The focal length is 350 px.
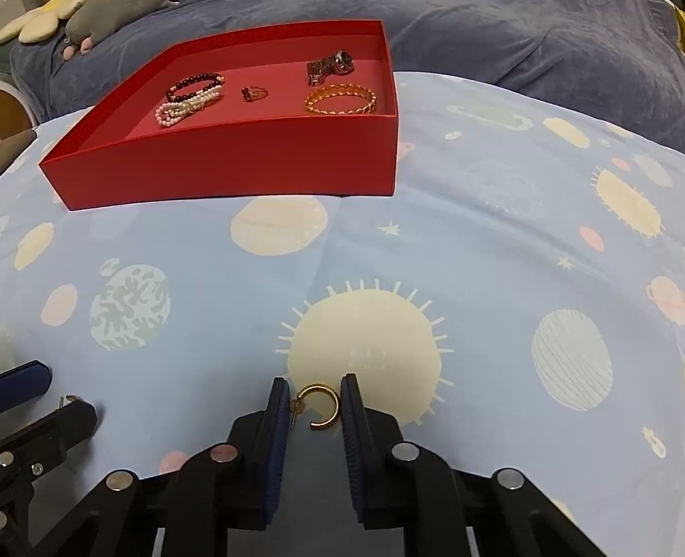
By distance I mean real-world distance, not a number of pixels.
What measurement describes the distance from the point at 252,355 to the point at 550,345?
129 mm

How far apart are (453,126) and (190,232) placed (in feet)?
0.63

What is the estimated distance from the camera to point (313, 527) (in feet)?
0.31

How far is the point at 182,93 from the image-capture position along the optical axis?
312mm

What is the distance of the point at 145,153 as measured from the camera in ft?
0.55

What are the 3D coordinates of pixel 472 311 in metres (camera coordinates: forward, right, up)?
(0.144, 0.057, -0.014)

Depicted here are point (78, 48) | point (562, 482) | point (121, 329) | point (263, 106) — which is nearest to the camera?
point (562, 482)

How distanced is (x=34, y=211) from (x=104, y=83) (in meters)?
0.80

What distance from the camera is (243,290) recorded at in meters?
0.15

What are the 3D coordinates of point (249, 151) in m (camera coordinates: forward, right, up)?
(0.168, -0.047, 0.066)

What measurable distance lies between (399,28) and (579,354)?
707 millimetres

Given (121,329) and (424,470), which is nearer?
(424,470)

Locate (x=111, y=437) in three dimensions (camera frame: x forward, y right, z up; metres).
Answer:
(0.112, -0.097, -0.067)

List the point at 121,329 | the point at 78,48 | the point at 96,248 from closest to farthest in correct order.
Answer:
the point at 121,329 → the point at 96,248 → the point at 78,48

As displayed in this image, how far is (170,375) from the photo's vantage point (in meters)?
0.13

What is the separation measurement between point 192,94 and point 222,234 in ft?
0.71

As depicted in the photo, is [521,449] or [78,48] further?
[78,48]

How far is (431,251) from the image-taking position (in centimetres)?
16.4

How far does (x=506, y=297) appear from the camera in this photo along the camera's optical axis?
0.15m

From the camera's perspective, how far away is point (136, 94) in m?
0.27

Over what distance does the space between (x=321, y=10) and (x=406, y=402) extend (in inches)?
30.75

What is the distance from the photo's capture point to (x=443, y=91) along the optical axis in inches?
10.46

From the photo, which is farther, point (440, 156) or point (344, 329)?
point (440, 156)
